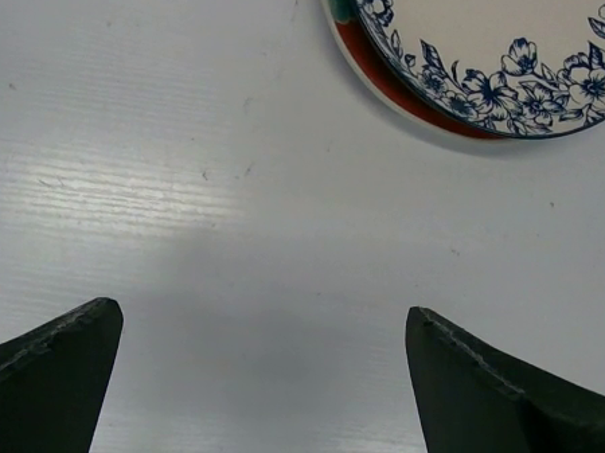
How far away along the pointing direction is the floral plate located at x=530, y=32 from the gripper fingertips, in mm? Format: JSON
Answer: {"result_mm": 217}
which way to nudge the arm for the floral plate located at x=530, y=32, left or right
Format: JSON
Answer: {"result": "right"}
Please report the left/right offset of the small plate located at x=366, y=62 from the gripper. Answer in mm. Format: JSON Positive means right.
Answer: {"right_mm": 52}
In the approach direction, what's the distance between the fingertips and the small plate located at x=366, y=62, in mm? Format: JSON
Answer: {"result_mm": 191}
